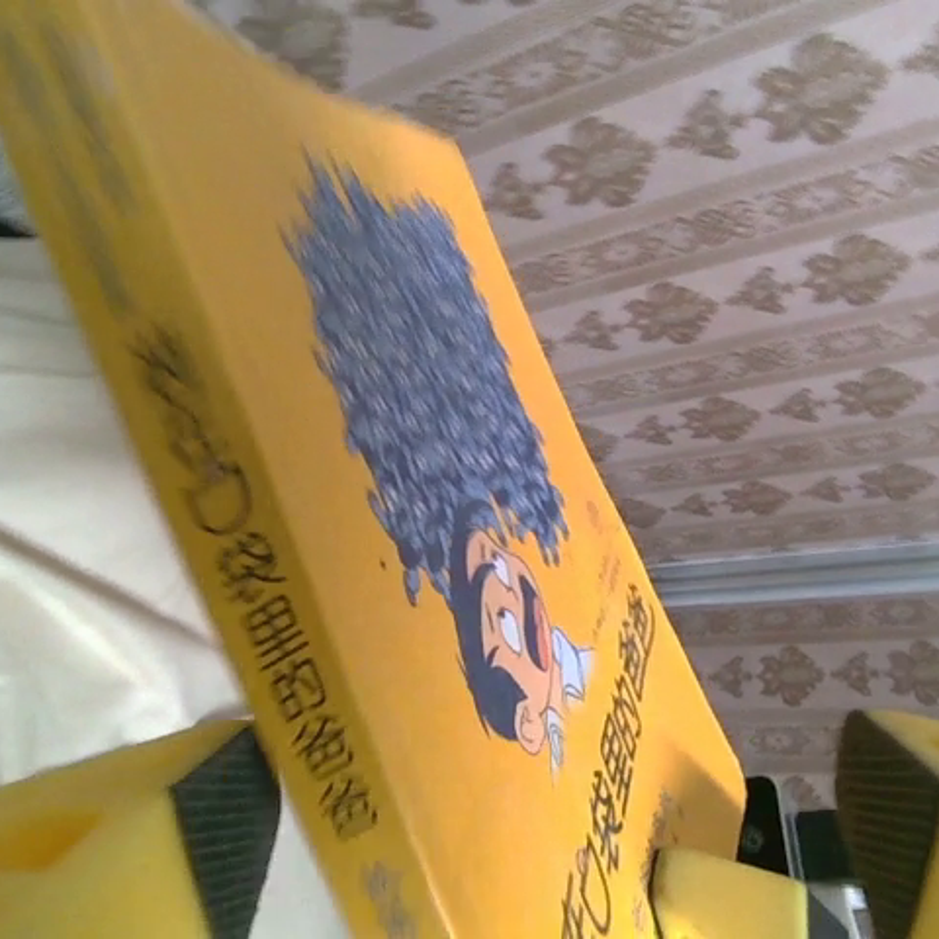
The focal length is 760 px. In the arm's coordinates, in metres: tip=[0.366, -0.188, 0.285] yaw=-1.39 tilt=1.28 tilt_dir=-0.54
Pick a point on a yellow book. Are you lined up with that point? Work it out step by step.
Yellow book: pixel (486, 722)
Where the gripper would land if it went straight down: (443, 750)
Gap right in the picture ≈ 0.015 m
Gap up in the picture ≈ 0.004 m
Picture right, in the arm's axes = (cos(yaw), sin(yaw)) = (cos(-1.39), sin(-1.39)) = (0.180, -0.984)
Picture up, in the arm's axes = (-sin(yaw), cos(yaw)) = (0.984, 0.180)
Move = gap right × picture right + gap up × picture up = 0.015 × (0.180, -0.984) + 0.004 × (0.984, 0.180) = (0.007, -0.014) m
New position = tip + move = (0.366, -0.188) + (0.007, -0.014) = (0.373, -0.202) m
Distance to move = √(0.007² + (-0.014)²) = 0.016 m
Lined up (within 0.02 m)? 0.016 < 0.02, so yes
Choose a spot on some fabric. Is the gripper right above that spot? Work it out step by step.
Fabric: pixel (63, 646)
Where the gripper would land if it went straight down: (443, 750)
Gap right in the picture ≈ 0.080 m, ignoring height (the point only appears left of the landing spot because of the viewpoint)
Gap up in the picture ≈ 0.035 m
Picture right, in the arm's axes = (cos(yaw), sin(yaw)) = (cos(-1.39), sin(-1.39)) = (0.180, -0.984)
Picture up, in the arm's axes = (-sin(yaw), cos(yaw)) = (0.984, 0.180)
Move = gap right × picture right + gap up × picture up = 0.080 × (0.180, -0.984) + 0.035 × (0.984, 0.180) = (0.049, -0.072) m
New position = tip + move = (0.366, -0.188) + (0.049, -0.072) = (0.415, -0.260) m
Distance to move = √(0.049² + (-0.072)²) = 0.087 m
Lined up (within 0.02 m)? 0.087 ≥ 0.02, so no
